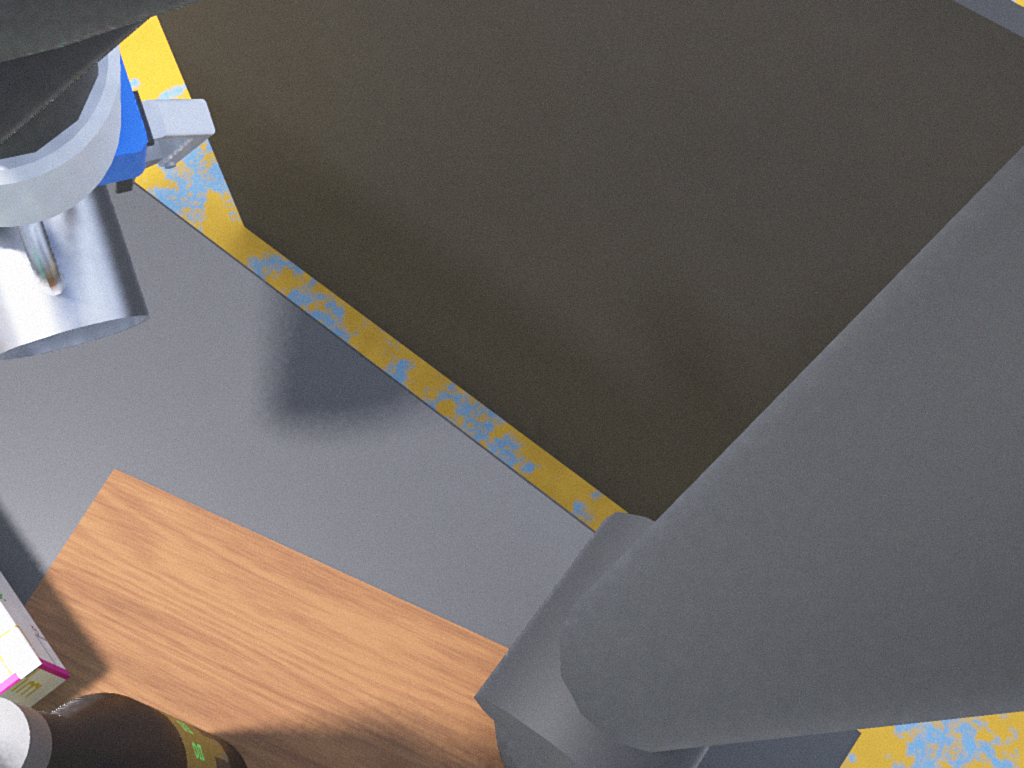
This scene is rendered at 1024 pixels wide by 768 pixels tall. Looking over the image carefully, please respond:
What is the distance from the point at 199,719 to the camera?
54.0 cm

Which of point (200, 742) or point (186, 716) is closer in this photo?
point (200, 742)

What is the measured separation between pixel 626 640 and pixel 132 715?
0.23 metres

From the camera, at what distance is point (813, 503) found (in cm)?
13.9

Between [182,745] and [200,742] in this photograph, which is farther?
[200,742]

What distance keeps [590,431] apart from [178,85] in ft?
3.51

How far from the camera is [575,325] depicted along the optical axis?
1199mm

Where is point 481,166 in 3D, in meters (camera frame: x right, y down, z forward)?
(-0.031, -0.223, 1.065)

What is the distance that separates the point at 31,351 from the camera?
19.02 inches

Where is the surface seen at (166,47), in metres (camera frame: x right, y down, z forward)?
(-0.650, -0.633, 1.951)

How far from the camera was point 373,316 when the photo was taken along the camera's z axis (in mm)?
1676

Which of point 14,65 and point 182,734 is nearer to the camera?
point 14,65

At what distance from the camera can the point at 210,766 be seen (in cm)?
45.6

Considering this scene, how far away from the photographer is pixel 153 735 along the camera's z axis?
39.8 cm

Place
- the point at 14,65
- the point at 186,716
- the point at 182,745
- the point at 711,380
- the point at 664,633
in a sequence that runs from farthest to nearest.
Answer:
the point at 711,380
the point at 186,716
the point at 182,745
the point at 664,633
the point at 14,65

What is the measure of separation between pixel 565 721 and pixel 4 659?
31.6 centimetres

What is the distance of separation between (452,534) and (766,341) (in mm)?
474

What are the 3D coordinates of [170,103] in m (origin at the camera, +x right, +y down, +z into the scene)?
(-0.125, -0.103, 0.381)

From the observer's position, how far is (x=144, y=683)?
54.7 cm

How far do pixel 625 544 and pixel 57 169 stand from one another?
0.23m

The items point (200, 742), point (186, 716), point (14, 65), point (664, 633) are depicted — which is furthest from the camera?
point (186, 716)

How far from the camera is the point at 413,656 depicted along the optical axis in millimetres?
553

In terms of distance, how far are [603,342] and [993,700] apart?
1.05 m
